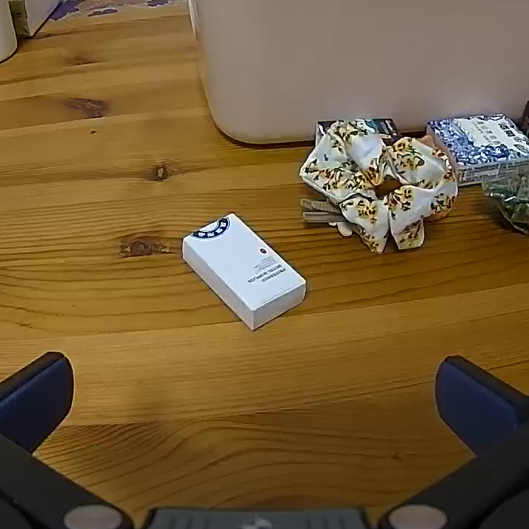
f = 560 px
How many inches is the floral scrunchie from the camera along each axis? The axes are x right, y down, z forward; give signed x, y, z.
Answer:
[2.4, -0.9, 10.8]
